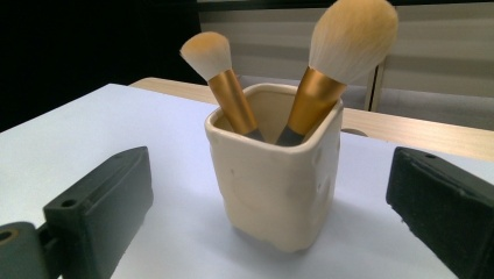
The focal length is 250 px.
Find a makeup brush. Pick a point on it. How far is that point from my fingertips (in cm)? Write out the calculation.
Where the fingertips would meet: at (266, 153), depth ≈ 11.2 cm
Makeup brush: at (204, 51), depth ≈ 17.1 cm
Ahead = object depth − fingertip depth = 17.1 − 11.2 = 5.9 cm
Right of the fingertips ≈ -3.7 cm
Down from the fingertips ≈ -6.6 cm
Straight-line distance = √(ahead² + right² + down²) = √(5.9² + (-3.7)² + (-6.6)²) = 9.6 cm
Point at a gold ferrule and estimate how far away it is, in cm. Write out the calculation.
Location: (319, 90)
Opposite edges: (298, 133), (326, 77)
Size in the image = √((326 − 298)² + (133 − 77)²) = 63 px
Physical size ≈ 4.3 cm
Depth = focal length × physical size / size in the image = 250 × 4.3 / 63 = 17.1 cm
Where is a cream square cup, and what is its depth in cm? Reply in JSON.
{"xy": [276, 179], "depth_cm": 15.5}
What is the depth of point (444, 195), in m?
0.07
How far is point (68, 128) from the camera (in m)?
0.43
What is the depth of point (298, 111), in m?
0.18
